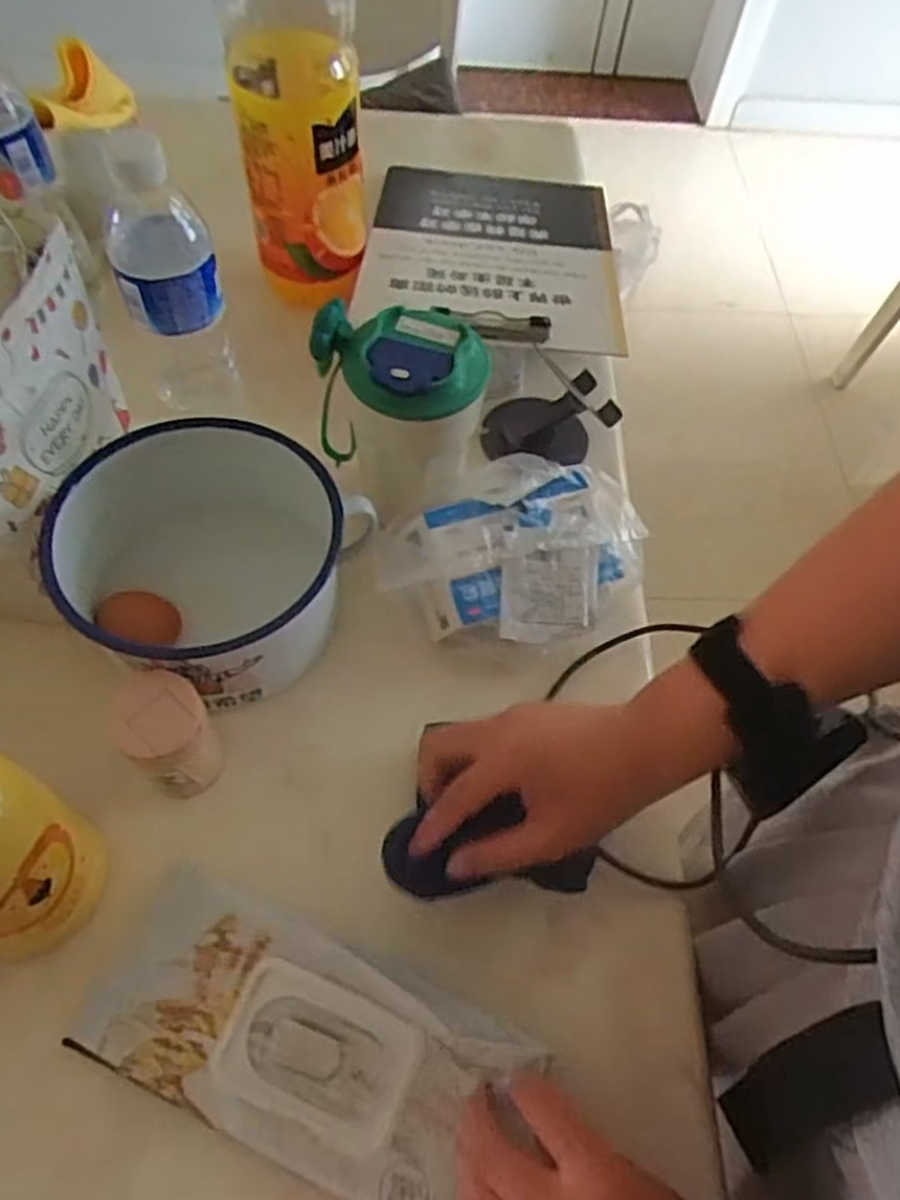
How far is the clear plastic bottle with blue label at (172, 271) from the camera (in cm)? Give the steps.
Edges: (116, 130), (221, 415)
True size ≈ 20.4 cm
Apparent size = sqrt((221 - 116)^2 + (415 - 130)^2) = 304 px
Focal length ≈ 790 px
Distance = focal length * true size / apparent size = 790 * 20.4 / 304 = 53.0 cm
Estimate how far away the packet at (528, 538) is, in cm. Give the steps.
Edges: (378, 547), (639, 547)
True size ≈ 18.1 cm
Apparent size = 639 - 378 = 261 px
Distance = focal length * true size / apparent size = 790 * 18.1 / 261 = 54.8 cm
